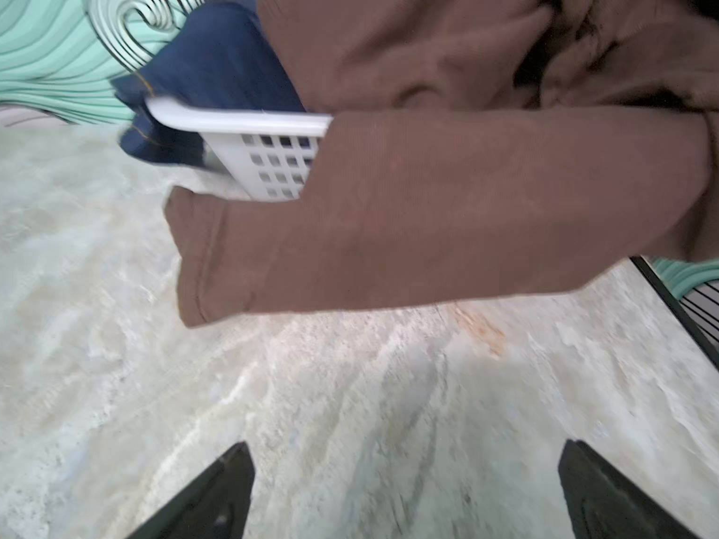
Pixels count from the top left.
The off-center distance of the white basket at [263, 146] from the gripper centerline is eight centimetres left.
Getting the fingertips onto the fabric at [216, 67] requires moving twelve centimetres left, eleven centimetres up and eighteen centimetres forward.
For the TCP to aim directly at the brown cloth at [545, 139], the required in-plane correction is seven centimetres right and seven centimetres up.
